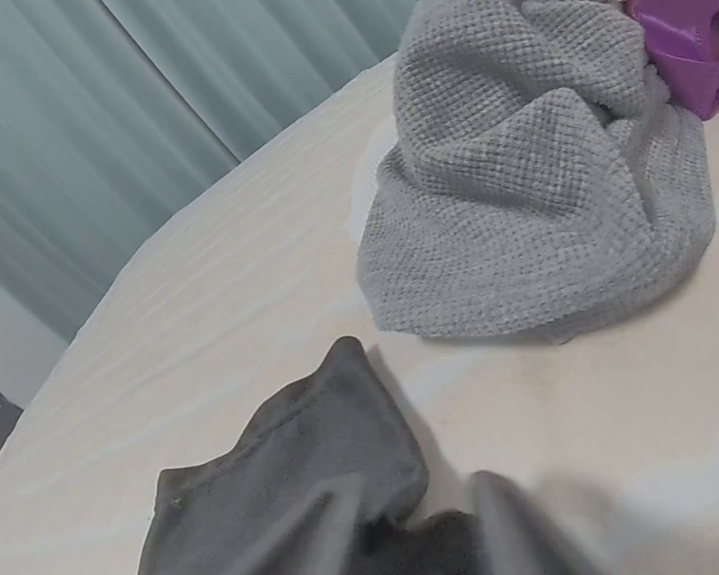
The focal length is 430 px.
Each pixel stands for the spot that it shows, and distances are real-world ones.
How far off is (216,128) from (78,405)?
1151 mm

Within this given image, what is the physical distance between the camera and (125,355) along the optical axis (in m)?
0.460

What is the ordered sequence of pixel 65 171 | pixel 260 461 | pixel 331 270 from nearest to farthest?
pixel 260 461, pixel 331 270, pixel 65 171

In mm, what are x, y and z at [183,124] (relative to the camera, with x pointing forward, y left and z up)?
(1382, 622, 556)

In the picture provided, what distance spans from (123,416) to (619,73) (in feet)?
1.320

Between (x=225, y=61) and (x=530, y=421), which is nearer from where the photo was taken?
(x=530, y=421)

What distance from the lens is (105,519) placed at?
23.9cm

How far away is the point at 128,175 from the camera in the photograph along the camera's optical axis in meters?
1.537

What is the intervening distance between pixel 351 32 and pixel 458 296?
1.266 m

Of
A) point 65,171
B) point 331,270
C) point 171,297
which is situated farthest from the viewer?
point 65,171

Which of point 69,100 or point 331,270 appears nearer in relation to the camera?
point 331,270

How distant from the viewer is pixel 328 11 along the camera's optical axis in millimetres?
1114

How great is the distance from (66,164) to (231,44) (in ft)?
3.000

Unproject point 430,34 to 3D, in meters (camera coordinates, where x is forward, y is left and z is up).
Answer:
(0.137, -0.024, 0.091)

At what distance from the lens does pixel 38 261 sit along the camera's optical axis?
192.2 centimetres

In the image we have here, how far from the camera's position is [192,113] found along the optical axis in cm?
136.7

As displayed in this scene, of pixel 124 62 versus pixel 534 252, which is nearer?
pixel 534 252

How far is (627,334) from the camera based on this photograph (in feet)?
0.380

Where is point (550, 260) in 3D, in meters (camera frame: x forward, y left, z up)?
(0.117, -0.056, 0.008)

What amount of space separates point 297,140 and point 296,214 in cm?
36.9

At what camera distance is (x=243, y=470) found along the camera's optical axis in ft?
0.581

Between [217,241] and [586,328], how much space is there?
492 mm

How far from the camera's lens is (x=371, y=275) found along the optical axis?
6.77 inches
